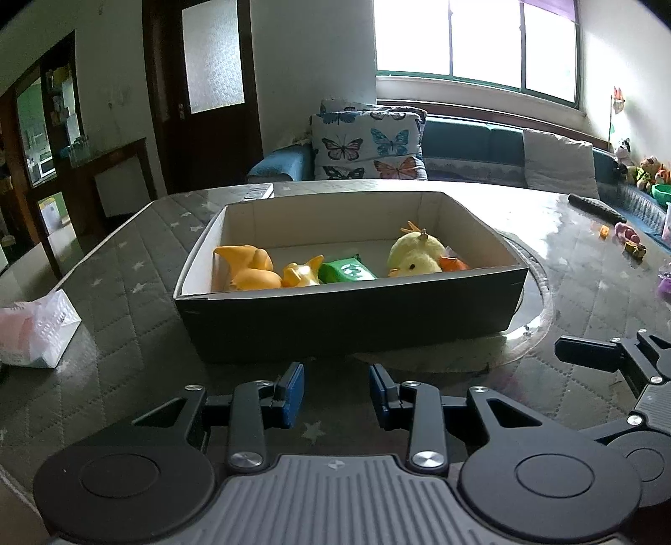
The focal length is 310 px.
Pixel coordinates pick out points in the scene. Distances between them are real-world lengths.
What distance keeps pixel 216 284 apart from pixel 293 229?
12.6 centimetres

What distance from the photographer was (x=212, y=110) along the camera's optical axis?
191.1 cm

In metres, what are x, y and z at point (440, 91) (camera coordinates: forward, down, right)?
(2.034, -1.647, 0.828)

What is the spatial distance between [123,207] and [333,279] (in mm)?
2769

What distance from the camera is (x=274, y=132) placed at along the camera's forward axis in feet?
6.042

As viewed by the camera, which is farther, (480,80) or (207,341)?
(480,80)

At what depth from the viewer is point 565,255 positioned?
0.370m

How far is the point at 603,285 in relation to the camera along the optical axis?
309mm

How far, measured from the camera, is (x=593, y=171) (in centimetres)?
144.1

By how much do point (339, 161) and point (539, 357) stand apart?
1.536m

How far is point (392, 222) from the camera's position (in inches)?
15.22

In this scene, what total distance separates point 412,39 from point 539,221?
2.474 metres

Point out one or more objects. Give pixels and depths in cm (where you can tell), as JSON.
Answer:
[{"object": "pale cushion", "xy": [559, 162], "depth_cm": 149.4}, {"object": "wide green-framed window", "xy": [473, 42]}, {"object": "teal sofa", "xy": [469, 143], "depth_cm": 164.3}, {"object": "butterfly-print cushion", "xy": [364, 145], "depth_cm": 151.8}, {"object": "box", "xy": [347, 310], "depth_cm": 21.7}]

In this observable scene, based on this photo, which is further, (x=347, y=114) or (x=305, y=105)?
(x=305, y=105)

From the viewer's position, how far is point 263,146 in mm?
1904

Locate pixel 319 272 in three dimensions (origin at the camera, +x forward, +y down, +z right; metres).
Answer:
(0.305, -0.022, -0.018)

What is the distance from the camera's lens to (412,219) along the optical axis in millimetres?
386

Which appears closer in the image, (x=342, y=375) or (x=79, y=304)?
(x=342, y=375)
